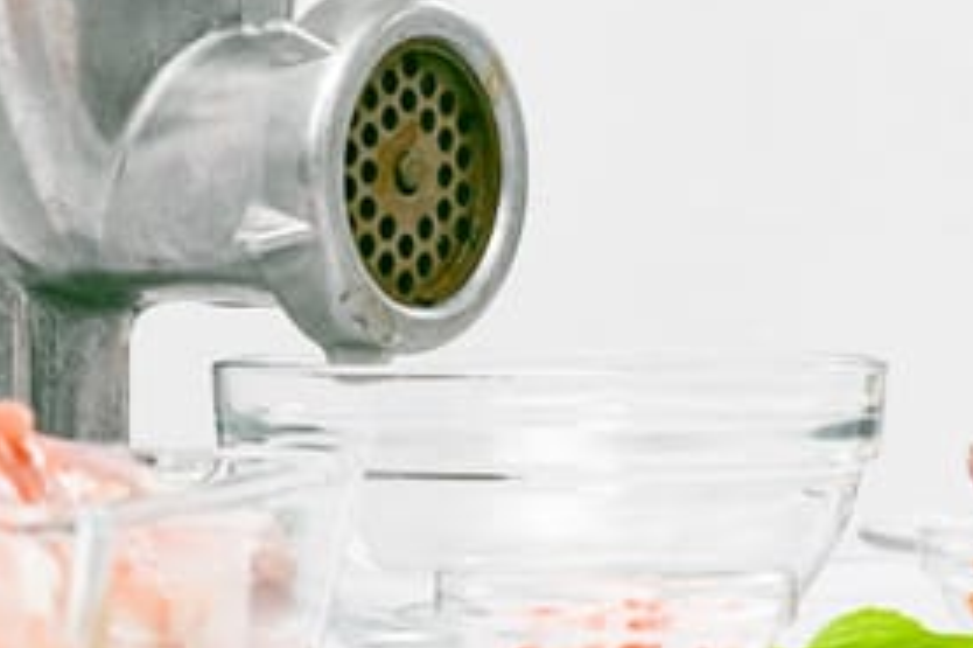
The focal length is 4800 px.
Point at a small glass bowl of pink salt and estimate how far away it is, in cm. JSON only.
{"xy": [617, 642], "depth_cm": 103.9}
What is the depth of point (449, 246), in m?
1.30
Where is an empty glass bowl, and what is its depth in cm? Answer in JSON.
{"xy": [565, 471], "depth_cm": 113.0}
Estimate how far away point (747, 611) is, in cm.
104.3
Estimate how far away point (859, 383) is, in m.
1.17
